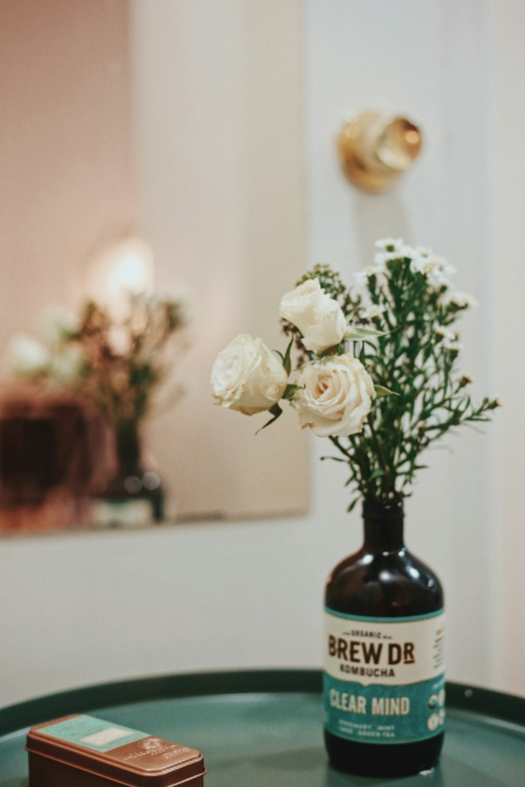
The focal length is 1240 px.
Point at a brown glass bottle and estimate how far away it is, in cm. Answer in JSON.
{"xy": [381, 599], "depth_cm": 75.1}
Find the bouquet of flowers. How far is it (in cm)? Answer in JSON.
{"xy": [364, 366], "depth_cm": 73.3}
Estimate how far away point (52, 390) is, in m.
0.94
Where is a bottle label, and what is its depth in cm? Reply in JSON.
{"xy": [383, 677], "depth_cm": 74.6}
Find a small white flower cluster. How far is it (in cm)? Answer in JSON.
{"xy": [416, 263], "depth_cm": 75.3}
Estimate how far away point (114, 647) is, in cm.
97.0
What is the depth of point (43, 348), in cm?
93.7
